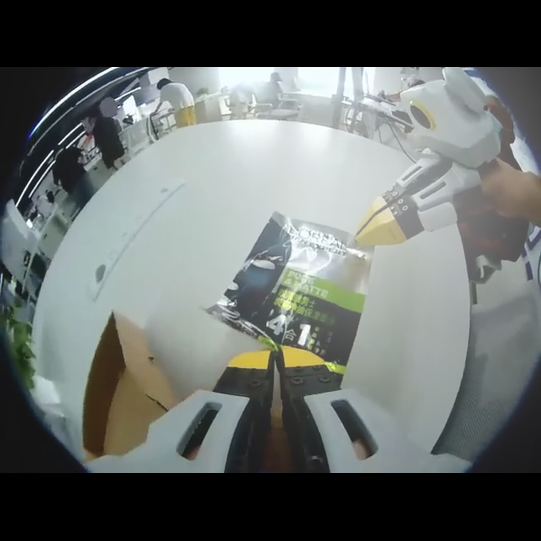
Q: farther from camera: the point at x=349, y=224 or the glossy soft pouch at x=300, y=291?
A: point at x=349, y=224
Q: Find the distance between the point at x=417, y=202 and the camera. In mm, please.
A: 99
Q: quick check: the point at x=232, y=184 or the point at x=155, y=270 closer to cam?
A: point at x=155, y=270
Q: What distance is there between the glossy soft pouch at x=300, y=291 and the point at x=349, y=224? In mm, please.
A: 135
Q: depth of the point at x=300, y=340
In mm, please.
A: 129
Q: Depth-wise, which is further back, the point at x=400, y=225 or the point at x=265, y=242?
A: point at x=265, y=242
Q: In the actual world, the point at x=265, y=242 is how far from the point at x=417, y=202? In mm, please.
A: 159
